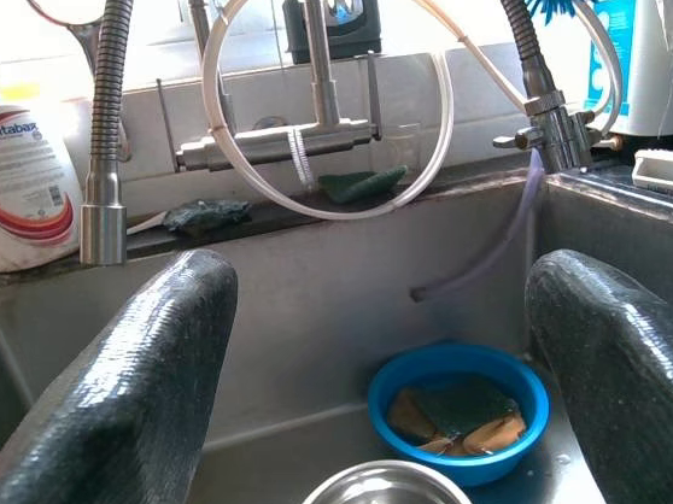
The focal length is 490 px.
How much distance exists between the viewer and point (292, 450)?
0.47 metres

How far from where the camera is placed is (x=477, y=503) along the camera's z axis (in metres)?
0.39

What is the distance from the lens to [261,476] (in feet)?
1.47

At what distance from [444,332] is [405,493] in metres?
0.18

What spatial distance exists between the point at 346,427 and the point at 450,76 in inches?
14.66

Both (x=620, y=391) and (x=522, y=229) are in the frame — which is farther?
(x=522, y=229)

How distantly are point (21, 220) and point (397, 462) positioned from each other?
0.36 meters

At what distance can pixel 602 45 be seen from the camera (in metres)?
0.34

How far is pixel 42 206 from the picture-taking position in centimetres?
39.5

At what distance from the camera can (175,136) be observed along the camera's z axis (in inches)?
16.83

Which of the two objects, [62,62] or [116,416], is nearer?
[116,416]

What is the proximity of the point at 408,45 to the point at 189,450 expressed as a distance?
0.48 meters

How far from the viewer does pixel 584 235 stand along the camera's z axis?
41.6 cm

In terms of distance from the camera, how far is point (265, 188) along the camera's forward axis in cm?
40.5

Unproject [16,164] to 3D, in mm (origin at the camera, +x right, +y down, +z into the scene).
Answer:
(-250, -68, 379)

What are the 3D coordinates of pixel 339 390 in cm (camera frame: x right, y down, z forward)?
(0.3, 14.4, 50.0)

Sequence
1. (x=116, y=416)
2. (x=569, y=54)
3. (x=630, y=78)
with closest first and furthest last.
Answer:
(x=116, y=416) < (x=630, y=78) < (x=569, y=54)

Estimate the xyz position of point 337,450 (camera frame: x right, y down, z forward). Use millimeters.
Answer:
(1, 190, 461)

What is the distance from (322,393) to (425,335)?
0.402 feet

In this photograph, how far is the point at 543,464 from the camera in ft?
1.34

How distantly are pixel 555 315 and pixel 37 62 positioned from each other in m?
0.51

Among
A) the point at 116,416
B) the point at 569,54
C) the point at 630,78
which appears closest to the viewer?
the point at 116,416

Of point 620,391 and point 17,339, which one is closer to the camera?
point 620,391
